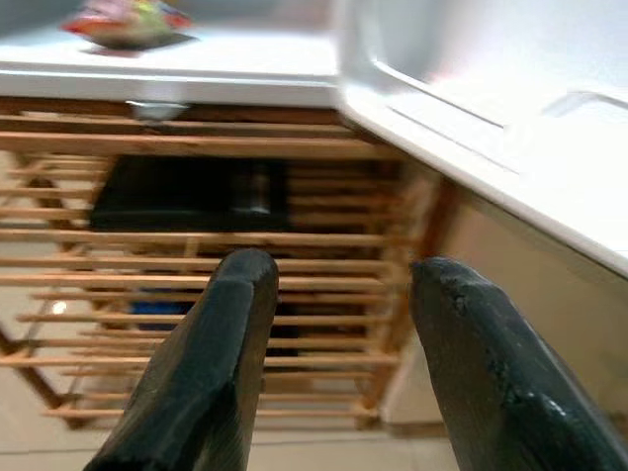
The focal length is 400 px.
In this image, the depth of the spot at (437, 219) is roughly 43.1 cm.
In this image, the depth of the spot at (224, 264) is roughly 8.6 cm.
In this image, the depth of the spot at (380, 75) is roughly 23.5 cm.
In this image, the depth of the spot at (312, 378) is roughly 86.4 cm.
